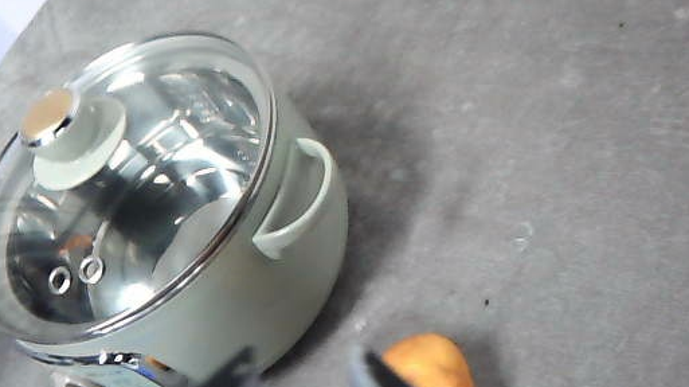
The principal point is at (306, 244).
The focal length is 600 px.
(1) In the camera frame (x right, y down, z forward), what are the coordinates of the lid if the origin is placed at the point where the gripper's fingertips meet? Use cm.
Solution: -14.6, -8.2, 36.0
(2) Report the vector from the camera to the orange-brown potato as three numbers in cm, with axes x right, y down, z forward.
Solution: 6.7, 6.4, 33.4
